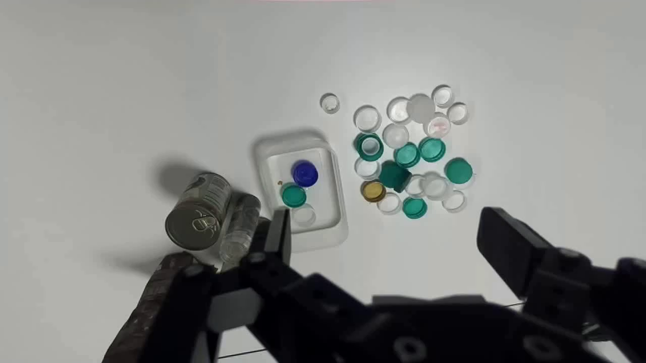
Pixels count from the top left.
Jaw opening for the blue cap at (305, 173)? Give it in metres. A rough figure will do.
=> 0.04 metres
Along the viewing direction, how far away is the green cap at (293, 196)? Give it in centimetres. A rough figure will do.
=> 57 centimetres
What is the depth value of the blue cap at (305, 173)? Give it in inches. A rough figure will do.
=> 22 inches
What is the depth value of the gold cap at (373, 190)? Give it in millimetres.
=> 583 millimetres
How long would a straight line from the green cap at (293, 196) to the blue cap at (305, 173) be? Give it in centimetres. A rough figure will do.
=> 5 centimetres
